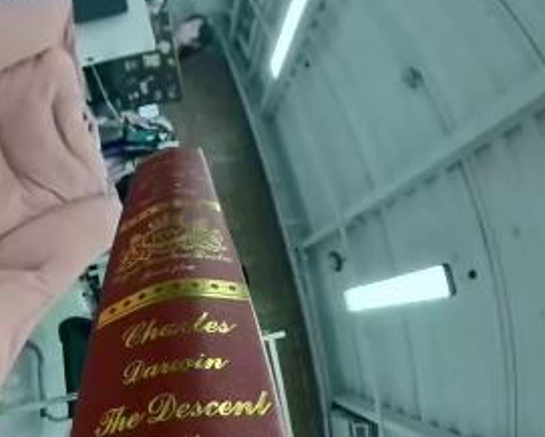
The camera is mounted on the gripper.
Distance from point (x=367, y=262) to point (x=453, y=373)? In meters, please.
approx 1.22 metres
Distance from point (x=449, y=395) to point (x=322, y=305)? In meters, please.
approx 1.78 metres
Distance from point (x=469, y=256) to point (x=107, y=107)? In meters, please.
approx 2.13 metres
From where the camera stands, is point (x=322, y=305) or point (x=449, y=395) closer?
The closer one is point (x=449, y=395).
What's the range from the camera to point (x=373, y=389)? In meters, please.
Depth: 2.53 metres.
